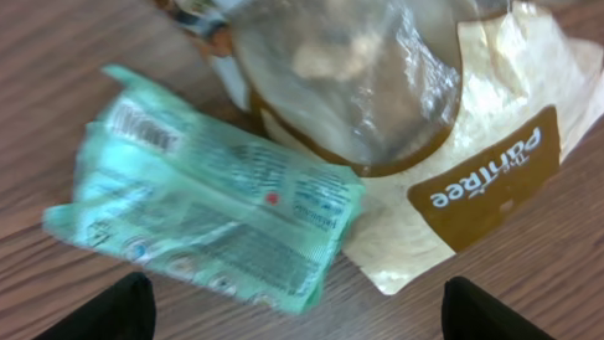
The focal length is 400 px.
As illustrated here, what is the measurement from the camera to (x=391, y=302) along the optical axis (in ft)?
0.728

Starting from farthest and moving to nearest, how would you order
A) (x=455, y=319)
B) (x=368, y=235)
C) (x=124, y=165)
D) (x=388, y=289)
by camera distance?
(x=388, y=289), (x=368, y=235), (x=124, y=165), (x=455, y=319)

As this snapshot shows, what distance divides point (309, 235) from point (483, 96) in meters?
0.087

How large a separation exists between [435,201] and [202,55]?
12.2 centimetres

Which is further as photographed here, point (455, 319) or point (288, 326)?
point (288, 326)

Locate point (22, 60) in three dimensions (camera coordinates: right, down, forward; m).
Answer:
(-0.117, -0.046, 0.166)

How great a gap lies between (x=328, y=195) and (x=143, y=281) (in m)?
0.090

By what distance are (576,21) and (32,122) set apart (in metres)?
0.269

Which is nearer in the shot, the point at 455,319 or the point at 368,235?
the point at 455,319

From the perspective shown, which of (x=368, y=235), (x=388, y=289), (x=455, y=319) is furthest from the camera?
(x=388, y=289)

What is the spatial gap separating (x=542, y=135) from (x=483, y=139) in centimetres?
3.0

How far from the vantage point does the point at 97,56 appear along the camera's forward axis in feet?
0.560

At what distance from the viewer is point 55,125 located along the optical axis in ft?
0.570

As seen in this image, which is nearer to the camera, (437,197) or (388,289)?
(437,197)

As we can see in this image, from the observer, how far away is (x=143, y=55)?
174mm

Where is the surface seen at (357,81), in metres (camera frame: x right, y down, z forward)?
(0.023, -0.036, 0.161)

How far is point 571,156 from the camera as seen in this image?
0.222 m

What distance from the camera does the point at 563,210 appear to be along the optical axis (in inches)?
9.02

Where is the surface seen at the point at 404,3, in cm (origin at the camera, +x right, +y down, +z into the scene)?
(3.8, -6.1, 14.3)

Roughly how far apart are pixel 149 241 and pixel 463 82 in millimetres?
139

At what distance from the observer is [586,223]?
23.4 cm

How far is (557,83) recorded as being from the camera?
0.487 ft

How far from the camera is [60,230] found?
0.167 metres
